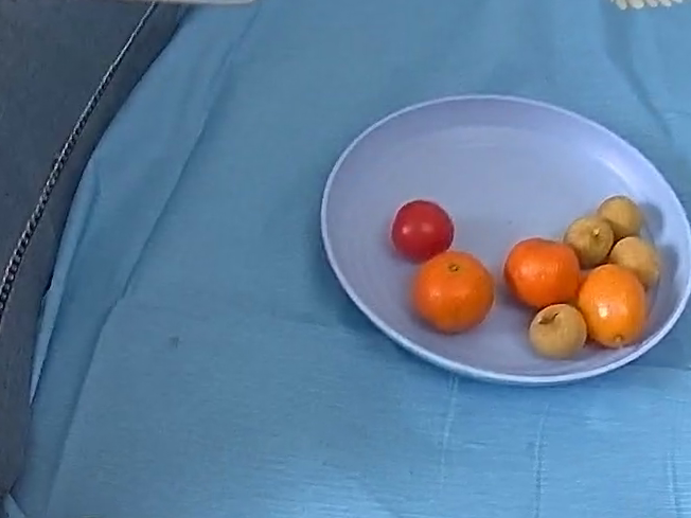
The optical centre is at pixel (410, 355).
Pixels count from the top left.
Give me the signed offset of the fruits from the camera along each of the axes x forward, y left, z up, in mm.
(362, -72, 31)

